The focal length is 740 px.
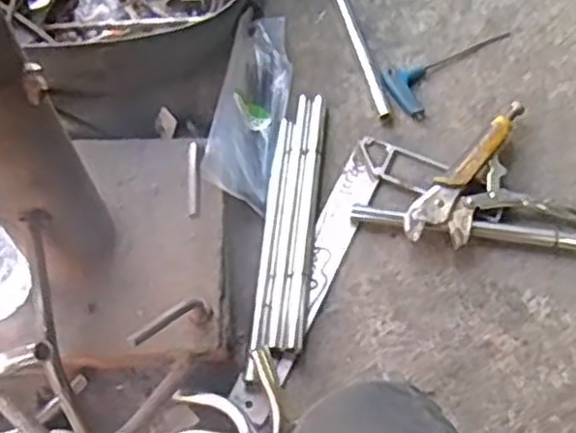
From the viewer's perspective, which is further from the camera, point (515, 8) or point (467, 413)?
point (515, 8)

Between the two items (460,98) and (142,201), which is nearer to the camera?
(142,201)

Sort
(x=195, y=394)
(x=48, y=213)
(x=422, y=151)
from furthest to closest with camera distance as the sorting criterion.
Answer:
(x=422, y=151) > (x=195, y=394) > (x=48, y=213)

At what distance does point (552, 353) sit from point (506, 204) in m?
0.165

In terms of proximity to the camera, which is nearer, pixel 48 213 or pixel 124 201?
pixel 48 213

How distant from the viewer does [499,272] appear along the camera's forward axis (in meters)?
0.809

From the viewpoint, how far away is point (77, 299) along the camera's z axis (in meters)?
0.744

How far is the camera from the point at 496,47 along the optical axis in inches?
37.09

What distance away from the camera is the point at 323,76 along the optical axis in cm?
93.8

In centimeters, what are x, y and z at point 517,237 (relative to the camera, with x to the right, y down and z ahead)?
(25.8, 2.4, 81.8)

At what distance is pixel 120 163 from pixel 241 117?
14.3 centimetres

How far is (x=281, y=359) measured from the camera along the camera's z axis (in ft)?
2.539

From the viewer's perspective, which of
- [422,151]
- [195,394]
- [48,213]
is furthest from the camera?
[422,151]

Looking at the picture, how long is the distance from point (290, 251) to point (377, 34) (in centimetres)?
33.2

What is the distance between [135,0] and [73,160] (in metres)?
0.368

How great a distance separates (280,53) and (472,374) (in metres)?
0.455

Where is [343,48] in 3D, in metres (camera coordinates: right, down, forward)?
(0.071, -0.216, 0.944)

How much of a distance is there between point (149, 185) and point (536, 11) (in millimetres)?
561

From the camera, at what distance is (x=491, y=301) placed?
79.8cm

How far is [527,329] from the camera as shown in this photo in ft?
2.577

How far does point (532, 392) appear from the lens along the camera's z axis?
29.86 inches

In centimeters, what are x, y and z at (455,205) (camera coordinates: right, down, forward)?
(18.6, -1.2, 81.1)

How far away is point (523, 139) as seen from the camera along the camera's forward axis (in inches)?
34.50
